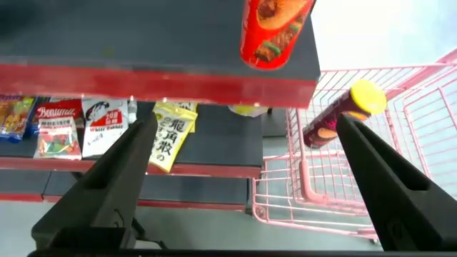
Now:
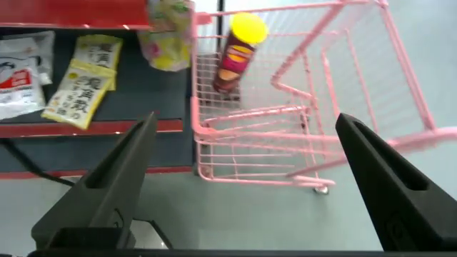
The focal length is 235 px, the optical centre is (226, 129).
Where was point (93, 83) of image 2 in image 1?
[176, 125]
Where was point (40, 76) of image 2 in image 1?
[129, 115]
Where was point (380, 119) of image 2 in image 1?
[442, 167]
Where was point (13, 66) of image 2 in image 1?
[108, 105]
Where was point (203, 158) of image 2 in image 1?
[258, 197]
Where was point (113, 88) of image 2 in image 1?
[193, 130]
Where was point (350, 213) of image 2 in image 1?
out of view
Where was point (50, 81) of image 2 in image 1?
[137, 121]
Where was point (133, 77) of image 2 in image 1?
[212, 120]
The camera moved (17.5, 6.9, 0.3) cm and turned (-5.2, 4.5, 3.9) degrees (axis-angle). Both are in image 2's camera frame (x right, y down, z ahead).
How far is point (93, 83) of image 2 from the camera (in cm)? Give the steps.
In image 1: (176, 125)
Lens distortion: small
Corrected for the turn = (176, 125) rotated by (5.2, -4.5, -3.9) degrees = (155, 107)
Parallax in x = 155 − 93 = 62 px
Pixels from centre = 155 − 226 = -71 px
Depth = (focal length × move right − pixels from centre × move ahead) ÷ parallax = (235 × 17.5 − (-71) × 0.3) ÷ 62 = (4112.5 − (-21.3)) ÷ 62 = 4133.8 ÷ 62 = 66.7 cm
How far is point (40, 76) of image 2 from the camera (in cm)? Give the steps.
In image 1: (129, 115)
Lens distortion: small
Corrected for the turn = (129, 115) rotated by (5.2, -4.5, -3.9) degrees = (104, 100)
Parallax in x = 104 − 40 = 64 px
Pixels from centre = 104 − 226 = -122 px
Depth = (focal length × move right − pixels from centre × move ahead) ÷ parallax = (235 × 17.5 − (-122) × 0.3) ÷ 64 = (4112.5 − (-36.6)) ÷ 64 = 4149.1 ÷ 64 = 64.8 cm
